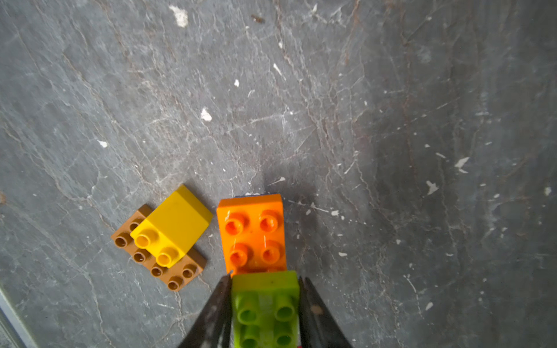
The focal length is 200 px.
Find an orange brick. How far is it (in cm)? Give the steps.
Pixel: (250, 218)
Edge pixels: (221, 237), (284, 232)
Size in the image = √((284 - 221)² + (237 - 232)²) = 63 px
Real size ≈ 3.0 cm
Depth = focal length · real size / size in the image = 200 · 3.0 / 63 = 9.5 cm
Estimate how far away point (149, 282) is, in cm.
16.1
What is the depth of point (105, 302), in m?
0.167
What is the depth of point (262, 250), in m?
0.091
